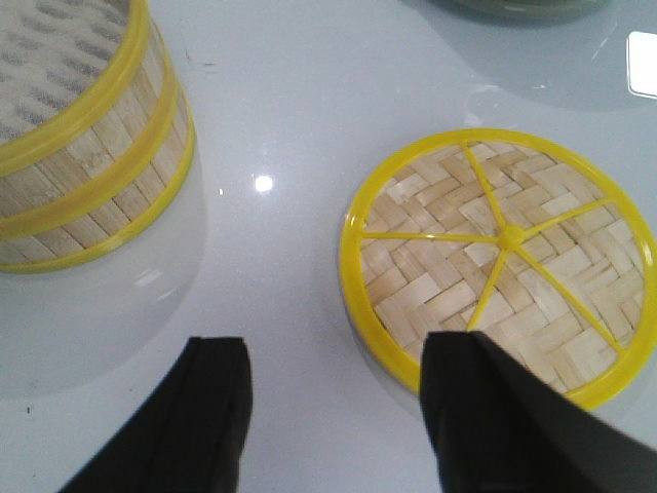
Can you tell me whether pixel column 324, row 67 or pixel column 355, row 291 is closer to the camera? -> pixel column 355, row 291
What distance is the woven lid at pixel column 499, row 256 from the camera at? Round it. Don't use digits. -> thirty-three centimetres
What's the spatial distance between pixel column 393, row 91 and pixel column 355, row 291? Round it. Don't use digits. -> twenty centimetres
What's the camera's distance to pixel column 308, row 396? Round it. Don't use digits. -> thirty-three centimetres
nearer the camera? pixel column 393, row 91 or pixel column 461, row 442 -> pixel column 461, row 442
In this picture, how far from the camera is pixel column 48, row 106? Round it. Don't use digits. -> thirty-one centimetres
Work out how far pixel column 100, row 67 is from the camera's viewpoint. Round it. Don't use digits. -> thirty-two centimetres
